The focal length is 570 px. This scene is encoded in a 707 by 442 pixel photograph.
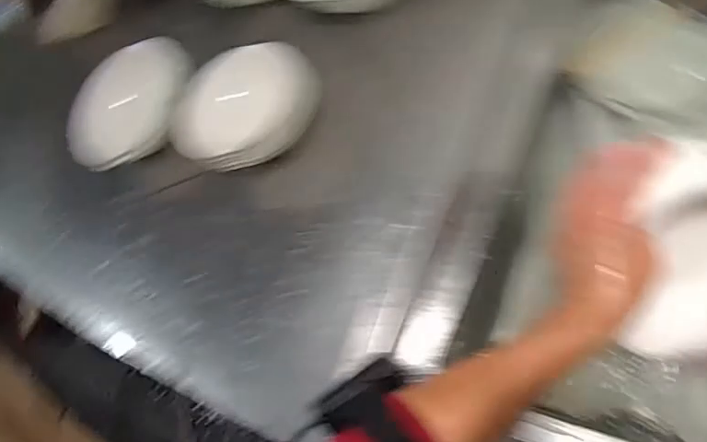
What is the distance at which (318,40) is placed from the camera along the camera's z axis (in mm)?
751

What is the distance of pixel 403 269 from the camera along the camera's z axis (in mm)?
489

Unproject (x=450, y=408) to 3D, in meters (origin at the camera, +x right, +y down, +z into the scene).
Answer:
(0.057, 0.115, 0.332)

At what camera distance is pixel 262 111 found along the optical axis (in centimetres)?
64.2

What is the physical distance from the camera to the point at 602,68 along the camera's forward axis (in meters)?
0.581

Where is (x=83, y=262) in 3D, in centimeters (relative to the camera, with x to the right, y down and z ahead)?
(-42.9, 4.5, 81.0)

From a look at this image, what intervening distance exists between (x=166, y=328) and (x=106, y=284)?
5.70 inches

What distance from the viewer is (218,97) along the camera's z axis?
671 millimetres

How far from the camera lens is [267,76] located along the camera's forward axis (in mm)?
663

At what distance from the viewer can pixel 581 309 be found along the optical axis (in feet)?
1.124

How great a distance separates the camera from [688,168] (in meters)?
0.350

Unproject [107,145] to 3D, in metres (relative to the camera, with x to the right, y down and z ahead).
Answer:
(-0.342, -0.108, 0.714)

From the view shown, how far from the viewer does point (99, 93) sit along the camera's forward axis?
29.38 inches
